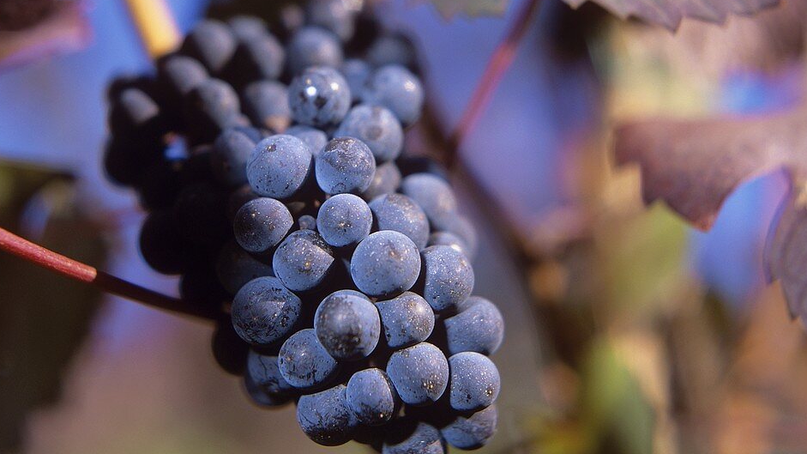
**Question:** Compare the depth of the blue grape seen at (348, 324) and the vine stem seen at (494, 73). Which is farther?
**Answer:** The vine stem.

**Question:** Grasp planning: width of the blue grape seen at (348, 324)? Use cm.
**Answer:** Approximately 1.3cm.

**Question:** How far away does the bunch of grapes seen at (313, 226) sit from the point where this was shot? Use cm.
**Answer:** Approximately 24.5cm.

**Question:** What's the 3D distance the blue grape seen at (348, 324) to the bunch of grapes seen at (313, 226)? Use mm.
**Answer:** Approximately 26mm.

